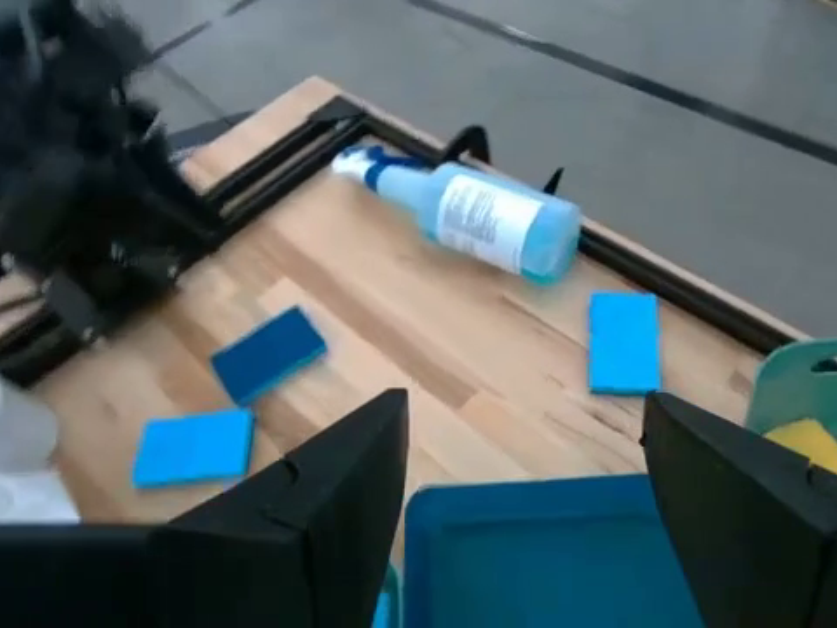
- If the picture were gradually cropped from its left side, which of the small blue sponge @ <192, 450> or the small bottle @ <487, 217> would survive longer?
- the small bottle
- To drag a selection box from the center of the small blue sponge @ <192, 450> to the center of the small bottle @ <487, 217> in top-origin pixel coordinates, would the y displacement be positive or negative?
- negative
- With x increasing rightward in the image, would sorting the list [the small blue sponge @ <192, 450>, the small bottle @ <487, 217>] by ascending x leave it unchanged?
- yes
